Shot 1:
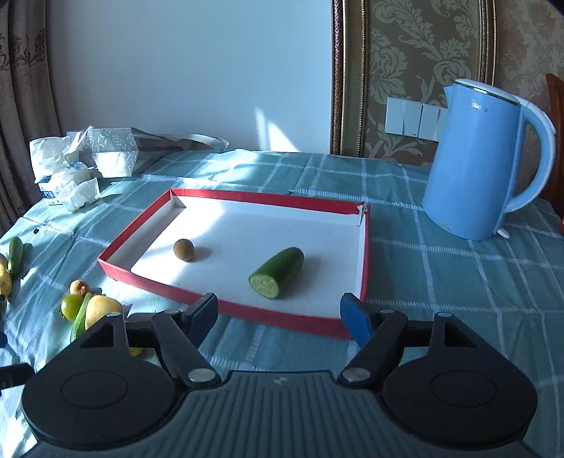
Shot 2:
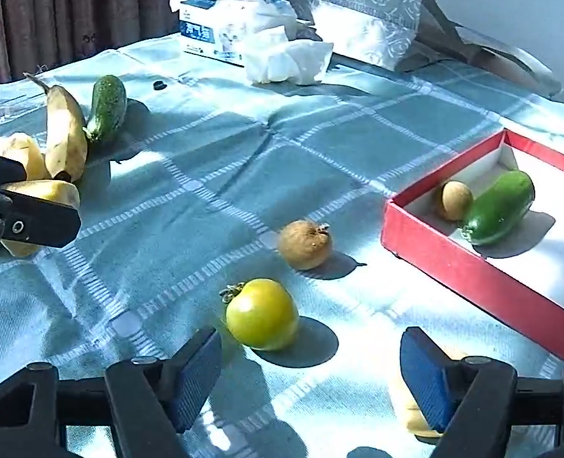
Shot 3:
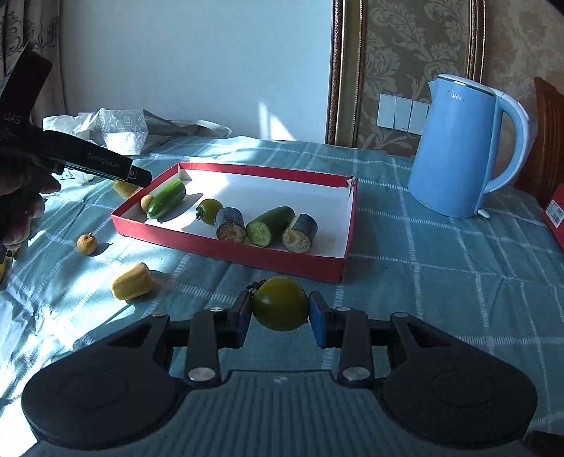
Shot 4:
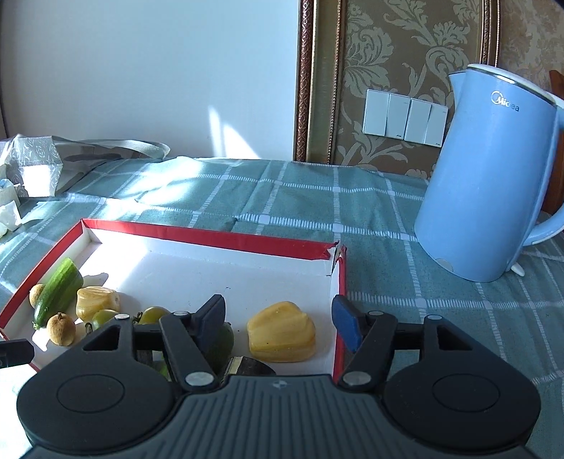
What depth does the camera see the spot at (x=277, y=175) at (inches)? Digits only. 17.0
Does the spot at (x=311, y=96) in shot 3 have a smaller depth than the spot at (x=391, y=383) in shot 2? nope
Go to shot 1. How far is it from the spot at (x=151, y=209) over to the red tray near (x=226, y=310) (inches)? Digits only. 8.8
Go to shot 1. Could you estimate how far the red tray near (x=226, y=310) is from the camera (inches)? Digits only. 9.6
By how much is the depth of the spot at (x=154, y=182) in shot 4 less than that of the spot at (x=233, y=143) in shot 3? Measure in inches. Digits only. 8.2
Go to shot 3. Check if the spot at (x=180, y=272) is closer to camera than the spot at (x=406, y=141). yep
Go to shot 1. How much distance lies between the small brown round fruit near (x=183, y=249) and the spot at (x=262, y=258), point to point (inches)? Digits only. 3.8
